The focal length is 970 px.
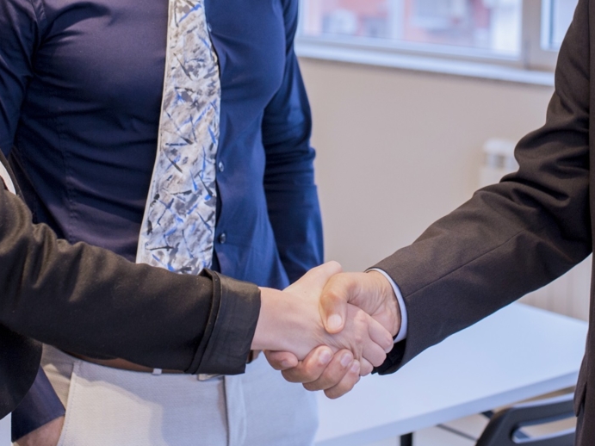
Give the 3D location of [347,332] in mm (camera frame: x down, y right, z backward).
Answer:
(169, 77, -1487)

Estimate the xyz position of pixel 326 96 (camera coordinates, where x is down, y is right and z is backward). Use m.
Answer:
(-0.56, 0.13, -4.31)

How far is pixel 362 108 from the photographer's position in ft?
13.5

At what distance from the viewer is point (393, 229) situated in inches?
160

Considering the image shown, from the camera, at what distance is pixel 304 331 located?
145 cm

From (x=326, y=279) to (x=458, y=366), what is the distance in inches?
36.4

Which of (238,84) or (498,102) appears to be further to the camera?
(498,102)

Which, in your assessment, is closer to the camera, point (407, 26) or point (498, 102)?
point (498, 102)

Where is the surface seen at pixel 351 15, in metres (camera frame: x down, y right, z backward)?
(-1.01, 0.26, -4.72)

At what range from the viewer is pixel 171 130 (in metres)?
1.47

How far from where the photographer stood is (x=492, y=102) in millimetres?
3554

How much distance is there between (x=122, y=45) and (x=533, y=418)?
1.13m

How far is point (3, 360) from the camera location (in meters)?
1.17

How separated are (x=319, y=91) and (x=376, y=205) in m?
0.61

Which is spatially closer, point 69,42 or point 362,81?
point 69,42

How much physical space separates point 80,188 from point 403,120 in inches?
102

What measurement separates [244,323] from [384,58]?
2991 mm

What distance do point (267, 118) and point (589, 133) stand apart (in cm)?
63

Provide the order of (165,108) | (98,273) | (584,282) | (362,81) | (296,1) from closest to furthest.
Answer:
(98,273)
(165,108)
(296,1)
(584,282)
(362,81)

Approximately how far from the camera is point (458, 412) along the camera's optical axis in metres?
2.14

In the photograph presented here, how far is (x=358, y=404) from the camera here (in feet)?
6.98

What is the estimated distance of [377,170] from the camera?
4095mm

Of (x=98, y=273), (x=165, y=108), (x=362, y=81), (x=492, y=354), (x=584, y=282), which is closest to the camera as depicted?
(x=98, y=273)
